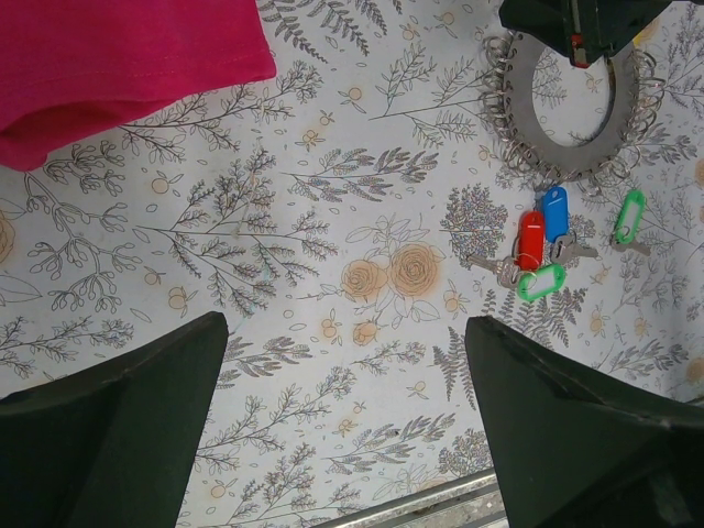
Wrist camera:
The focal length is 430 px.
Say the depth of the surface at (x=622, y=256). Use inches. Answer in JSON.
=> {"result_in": 15.0}
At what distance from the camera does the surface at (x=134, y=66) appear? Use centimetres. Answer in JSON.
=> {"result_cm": 21.2}
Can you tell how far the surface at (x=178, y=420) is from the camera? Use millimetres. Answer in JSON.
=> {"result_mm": 109}
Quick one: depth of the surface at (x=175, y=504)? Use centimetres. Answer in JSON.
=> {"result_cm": 10.8}
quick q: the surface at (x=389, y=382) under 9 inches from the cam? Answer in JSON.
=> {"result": false}
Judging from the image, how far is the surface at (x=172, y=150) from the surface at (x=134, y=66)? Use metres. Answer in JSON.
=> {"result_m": 0.047}
